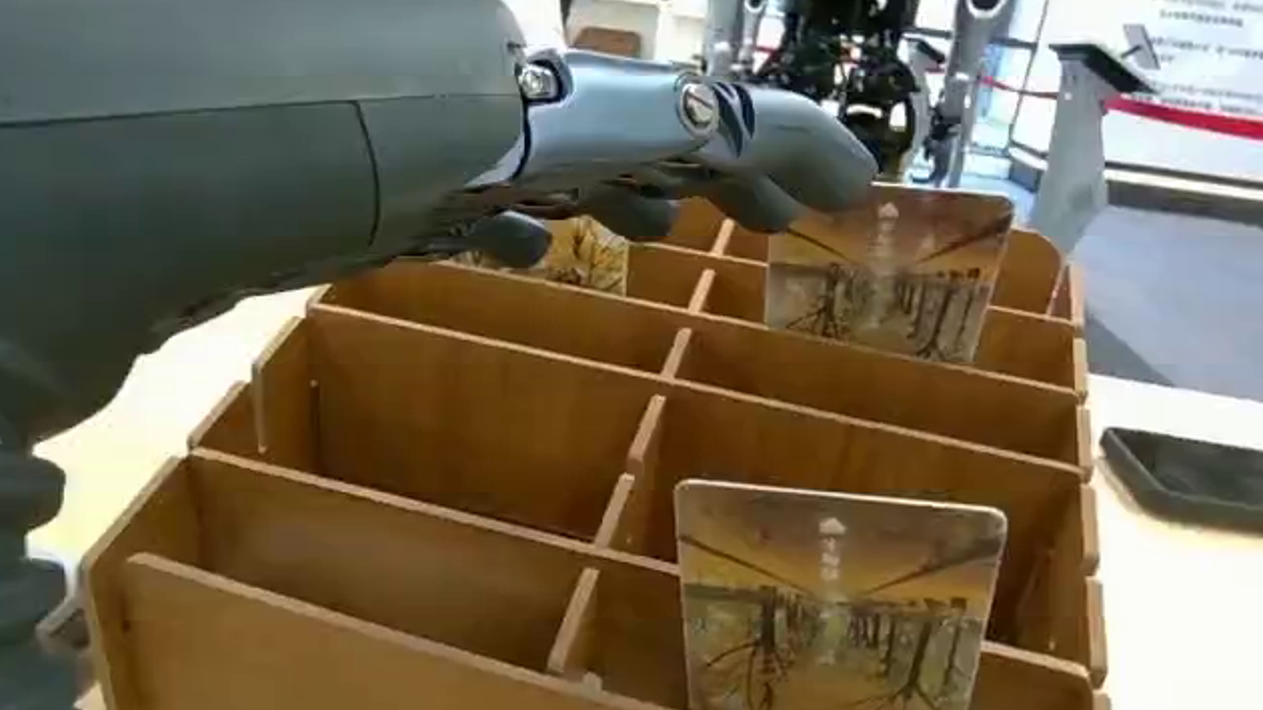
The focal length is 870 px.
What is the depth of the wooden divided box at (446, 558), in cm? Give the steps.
Real size ≈ 20.1 cm
Edge pixels: (91, 558), (1095, 558)
Size in the image = 1095 - 91 = 1004 px
Depth = focal length · real size / size in the image = 870 · 20.1 / 1004 = 17.4 cm
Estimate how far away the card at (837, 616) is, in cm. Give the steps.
Real size ≈ 5.1 cm
Edge pixels: (683, 586), (979, 645)
Size in the image = √((979 - 683)² + (645 - 586)²) = 302 px
Depth = focal length · real size / size in the image = 870 · 5.1 / 302 = 14.7 cm
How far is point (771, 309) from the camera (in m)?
0.21
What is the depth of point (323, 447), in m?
0.23
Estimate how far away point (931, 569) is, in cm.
13.9
